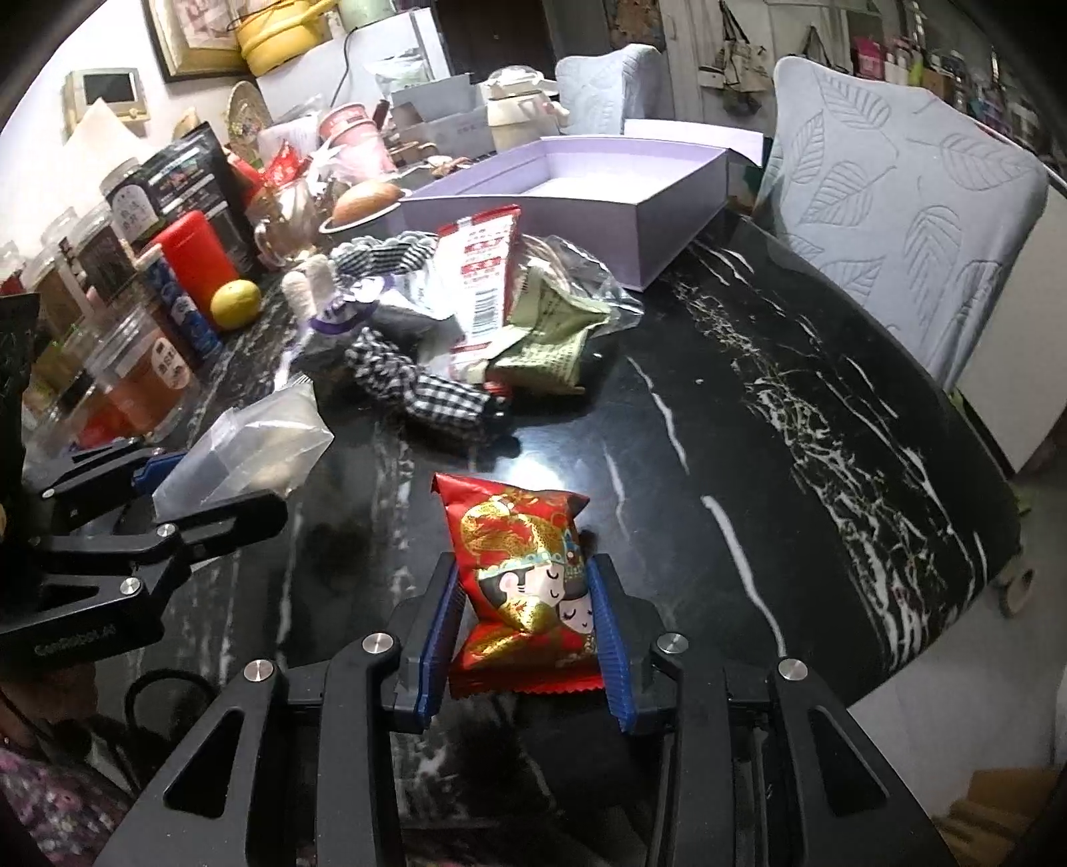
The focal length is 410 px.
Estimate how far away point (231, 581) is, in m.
0.163
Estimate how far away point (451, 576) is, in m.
0.104
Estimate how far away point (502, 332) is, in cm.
18.9
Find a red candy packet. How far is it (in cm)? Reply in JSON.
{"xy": [531, 639], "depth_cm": 9.2}
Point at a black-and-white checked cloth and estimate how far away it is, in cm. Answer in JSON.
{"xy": [453, 407], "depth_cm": 17.0}
